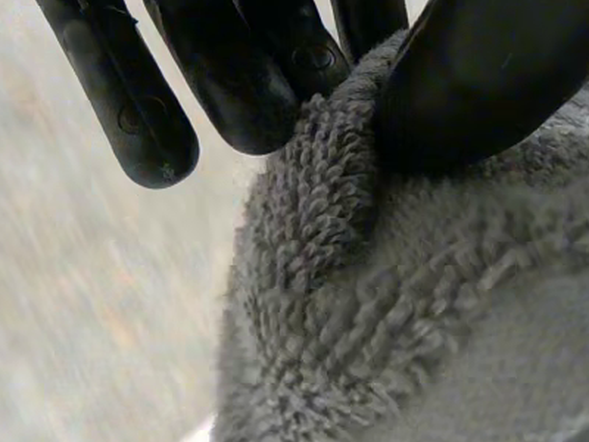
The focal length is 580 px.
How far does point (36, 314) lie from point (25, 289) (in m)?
0.029

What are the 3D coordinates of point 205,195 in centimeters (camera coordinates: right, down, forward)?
(-10.2, -3.1, 67.7)

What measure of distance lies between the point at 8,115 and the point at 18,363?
0.856 ft

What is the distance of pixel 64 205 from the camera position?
639 mm

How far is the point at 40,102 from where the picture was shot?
0.628 metres

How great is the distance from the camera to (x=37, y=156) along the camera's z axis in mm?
630

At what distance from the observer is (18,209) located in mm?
627

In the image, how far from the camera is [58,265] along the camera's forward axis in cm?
63.9

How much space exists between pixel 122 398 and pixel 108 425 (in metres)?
0.031

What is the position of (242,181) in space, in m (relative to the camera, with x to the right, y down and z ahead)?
(-0.061, -0.047, 0.687)

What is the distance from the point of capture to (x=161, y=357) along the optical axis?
0.671 meters

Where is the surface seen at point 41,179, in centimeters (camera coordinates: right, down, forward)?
(-27.0, -4.6, 63.2)

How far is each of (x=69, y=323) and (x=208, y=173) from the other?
22.0 centimetres

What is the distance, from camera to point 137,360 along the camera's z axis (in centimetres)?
66.5

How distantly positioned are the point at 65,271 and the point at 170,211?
0.126 meters

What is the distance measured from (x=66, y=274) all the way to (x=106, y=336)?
80 mm

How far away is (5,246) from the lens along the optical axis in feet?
2.052

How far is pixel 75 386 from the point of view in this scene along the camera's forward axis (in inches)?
25.56
